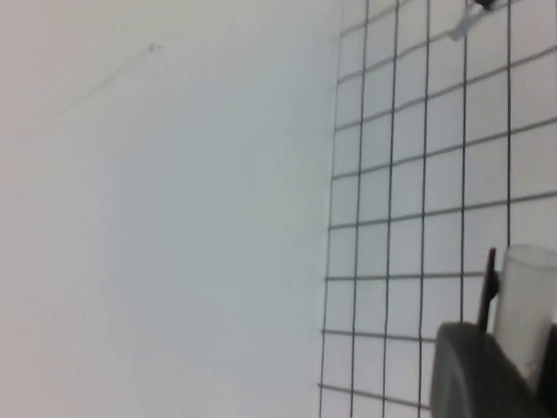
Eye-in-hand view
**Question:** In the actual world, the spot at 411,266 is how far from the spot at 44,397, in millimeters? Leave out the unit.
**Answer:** 327

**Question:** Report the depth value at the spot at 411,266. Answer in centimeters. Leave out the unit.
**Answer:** 56.1

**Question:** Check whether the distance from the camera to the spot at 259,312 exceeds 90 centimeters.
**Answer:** no

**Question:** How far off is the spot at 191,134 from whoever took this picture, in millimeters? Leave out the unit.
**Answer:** 551

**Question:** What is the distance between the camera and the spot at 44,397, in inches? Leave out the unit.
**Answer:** 16.9

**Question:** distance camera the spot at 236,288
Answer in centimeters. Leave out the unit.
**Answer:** 55.7

